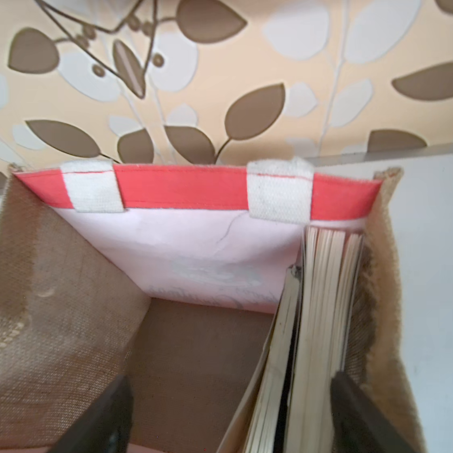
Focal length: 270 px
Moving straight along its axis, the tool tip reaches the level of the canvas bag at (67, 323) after 96 mm.
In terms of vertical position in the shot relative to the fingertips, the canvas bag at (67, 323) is further up.
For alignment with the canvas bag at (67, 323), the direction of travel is left.
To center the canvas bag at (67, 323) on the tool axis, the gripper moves 124 mm left and 61 mm down.
